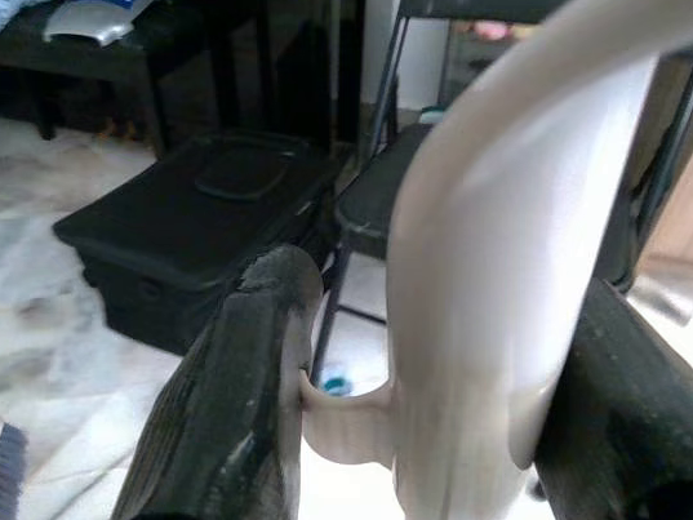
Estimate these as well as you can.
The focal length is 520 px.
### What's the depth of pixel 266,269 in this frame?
8.9 centimetres

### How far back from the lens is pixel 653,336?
6.6 centimetres

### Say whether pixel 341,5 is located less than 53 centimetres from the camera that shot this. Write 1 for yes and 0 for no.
0

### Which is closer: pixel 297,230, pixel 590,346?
pixel 590,346

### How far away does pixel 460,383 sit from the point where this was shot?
6.4 centimetres

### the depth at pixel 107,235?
90.7 centimetres

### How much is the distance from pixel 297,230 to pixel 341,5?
45.3 centimetres

